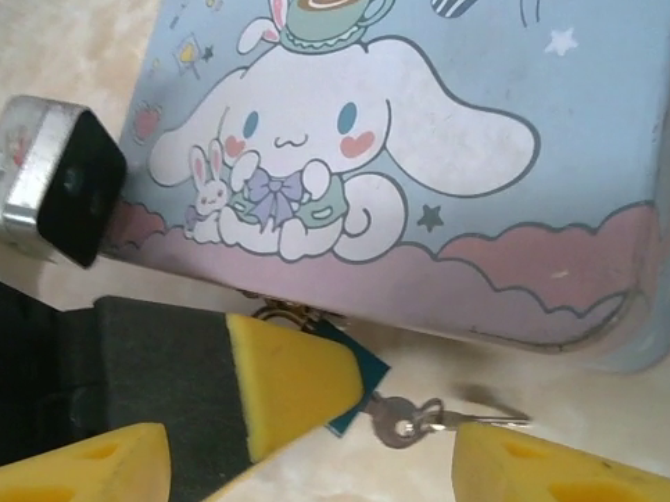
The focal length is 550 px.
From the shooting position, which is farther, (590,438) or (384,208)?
(590,438)

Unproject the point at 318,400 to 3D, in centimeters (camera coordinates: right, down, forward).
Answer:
(-0.4, 3.7, 13.8)

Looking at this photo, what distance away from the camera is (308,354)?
0.464 feet

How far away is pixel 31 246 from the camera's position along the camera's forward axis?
0.154 meters

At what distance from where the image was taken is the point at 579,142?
0.331ft

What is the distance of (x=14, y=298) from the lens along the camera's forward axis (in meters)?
0.124

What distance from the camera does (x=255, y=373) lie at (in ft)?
0.423

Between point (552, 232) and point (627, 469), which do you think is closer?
point (627, 469)

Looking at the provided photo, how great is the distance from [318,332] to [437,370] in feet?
0.164

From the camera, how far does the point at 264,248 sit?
0.459 ft

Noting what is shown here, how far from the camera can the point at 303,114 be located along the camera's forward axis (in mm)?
143

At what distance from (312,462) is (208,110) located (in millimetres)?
131

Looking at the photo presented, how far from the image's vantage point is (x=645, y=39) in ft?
0.323

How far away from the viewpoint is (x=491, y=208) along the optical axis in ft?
0.353

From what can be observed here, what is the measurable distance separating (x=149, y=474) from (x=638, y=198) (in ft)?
0.299

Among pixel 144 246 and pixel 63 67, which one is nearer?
pixel 144 246

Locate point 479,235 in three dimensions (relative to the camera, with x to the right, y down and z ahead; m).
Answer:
(0.028, -0.003, 0.108)

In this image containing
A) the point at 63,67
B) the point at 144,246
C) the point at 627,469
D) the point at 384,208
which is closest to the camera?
the point at 627,469

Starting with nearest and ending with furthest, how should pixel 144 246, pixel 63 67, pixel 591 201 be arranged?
pixel 591 201 → pixel 144 246 → pixel 63 67

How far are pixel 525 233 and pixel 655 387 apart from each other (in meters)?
0.078

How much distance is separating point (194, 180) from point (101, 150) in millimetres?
33

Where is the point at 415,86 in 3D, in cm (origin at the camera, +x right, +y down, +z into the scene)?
(1.8, -3.7, 12.4)

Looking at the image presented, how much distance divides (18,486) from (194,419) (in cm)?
5.7
